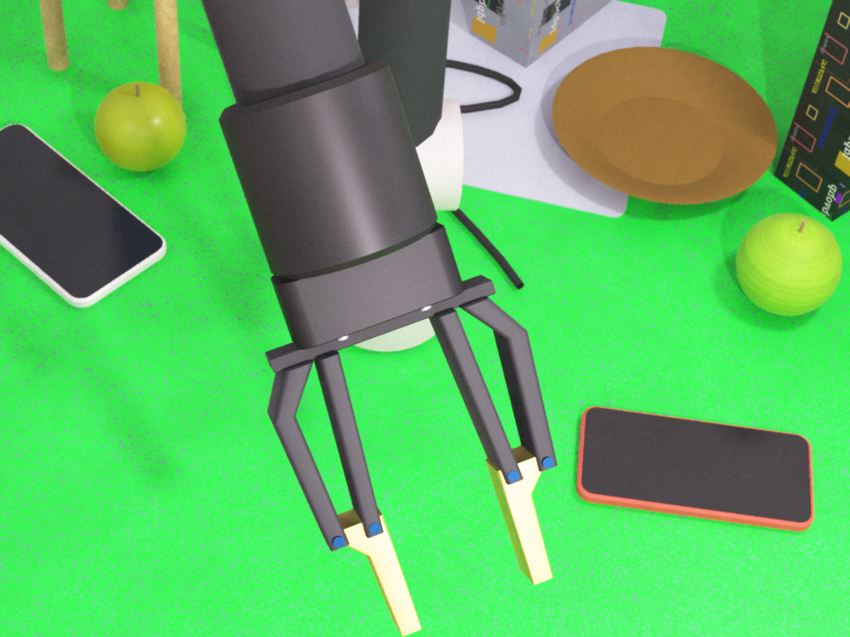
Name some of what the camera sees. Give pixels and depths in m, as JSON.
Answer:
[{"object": "phone", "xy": [695, 468], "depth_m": 0.992}]

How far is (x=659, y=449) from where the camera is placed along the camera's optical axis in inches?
39.34

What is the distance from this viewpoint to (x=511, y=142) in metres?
1.171

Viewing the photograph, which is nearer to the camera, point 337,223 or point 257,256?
point 337,223

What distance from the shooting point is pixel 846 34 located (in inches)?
41.42

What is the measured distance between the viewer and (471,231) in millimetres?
1108

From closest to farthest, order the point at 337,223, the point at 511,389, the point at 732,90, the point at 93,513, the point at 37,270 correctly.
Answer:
the point at 337,223, the point at 511,389, the point at 93,513, the point at 37,270, the point at 732,90

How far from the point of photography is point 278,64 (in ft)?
1.953

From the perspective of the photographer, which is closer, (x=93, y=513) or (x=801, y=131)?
(x=93, y=513)

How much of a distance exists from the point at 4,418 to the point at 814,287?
0.510 m

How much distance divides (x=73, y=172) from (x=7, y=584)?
314mm

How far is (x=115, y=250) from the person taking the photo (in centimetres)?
106.9

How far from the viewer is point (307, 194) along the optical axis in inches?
23.54

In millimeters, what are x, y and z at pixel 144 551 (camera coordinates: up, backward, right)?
(-132, -937, -159)

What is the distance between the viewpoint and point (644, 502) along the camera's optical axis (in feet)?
3.196

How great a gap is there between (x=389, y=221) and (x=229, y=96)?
60.4 centimetres

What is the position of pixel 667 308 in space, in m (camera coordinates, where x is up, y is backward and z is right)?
(0.007, -1.083, 0.160)

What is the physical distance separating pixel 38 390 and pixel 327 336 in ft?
1.413
